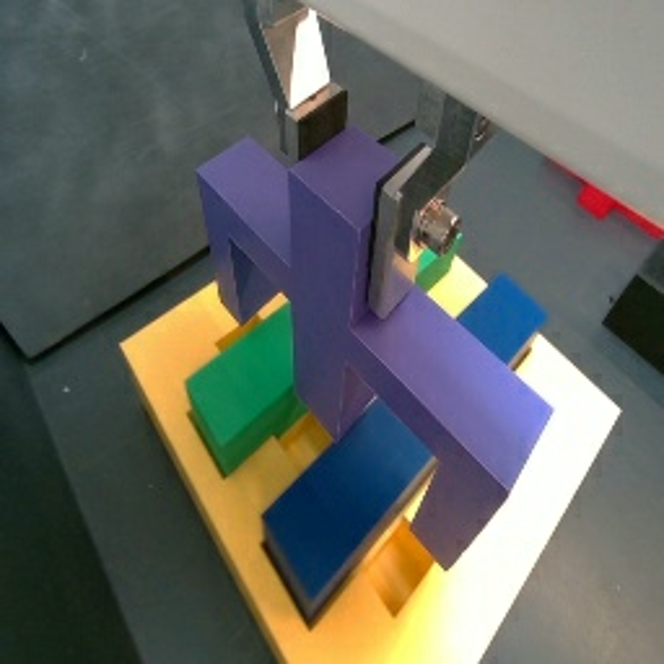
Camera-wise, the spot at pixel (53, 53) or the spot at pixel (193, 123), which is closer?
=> the spot at pixel (53, 53)
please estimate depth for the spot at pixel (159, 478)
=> 0.273m
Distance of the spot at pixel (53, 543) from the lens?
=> 0.209m
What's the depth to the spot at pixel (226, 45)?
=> 0.371m
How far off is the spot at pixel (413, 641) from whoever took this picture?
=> 0.189m
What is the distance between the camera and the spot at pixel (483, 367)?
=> 0.137m
